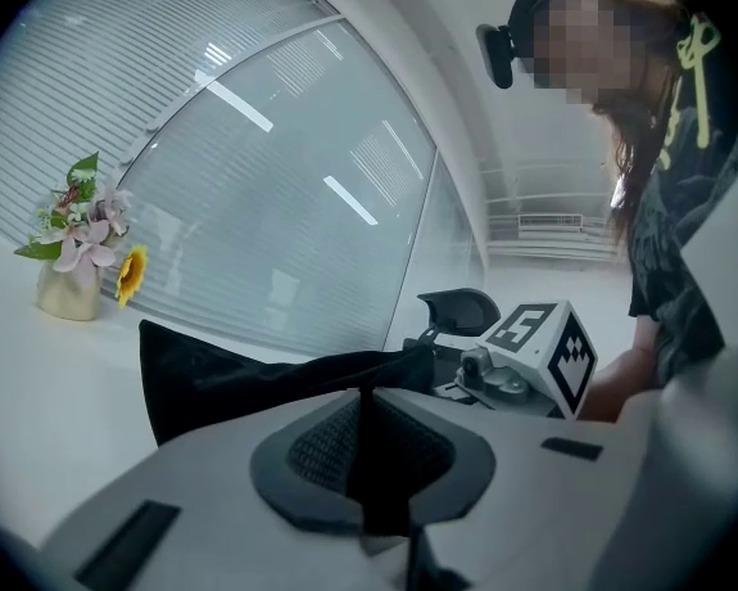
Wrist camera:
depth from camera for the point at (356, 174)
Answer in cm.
It's roughly 68.6 cm from the lens.

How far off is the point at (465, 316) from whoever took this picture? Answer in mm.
Roughly 615 mm.

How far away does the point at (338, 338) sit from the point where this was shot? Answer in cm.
72.1 cm from the camera.

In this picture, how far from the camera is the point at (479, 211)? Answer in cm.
The point at (479, 211) sits about 216.0 cm away.

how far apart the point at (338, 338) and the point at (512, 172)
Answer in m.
Roughly 2.890 m in a straight line.

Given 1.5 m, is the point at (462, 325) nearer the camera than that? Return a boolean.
true

